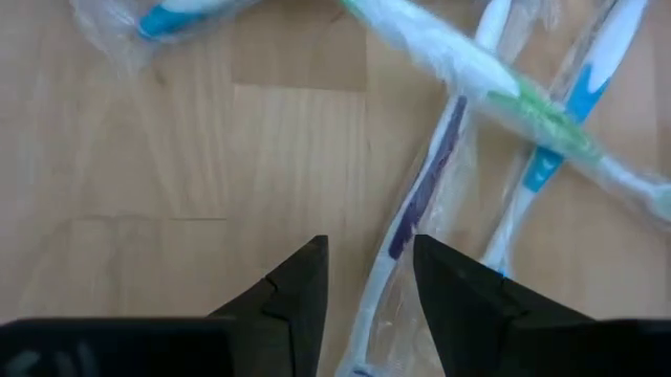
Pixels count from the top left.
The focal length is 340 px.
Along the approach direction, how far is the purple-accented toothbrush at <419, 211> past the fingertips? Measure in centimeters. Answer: 2
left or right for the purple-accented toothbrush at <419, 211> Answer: right
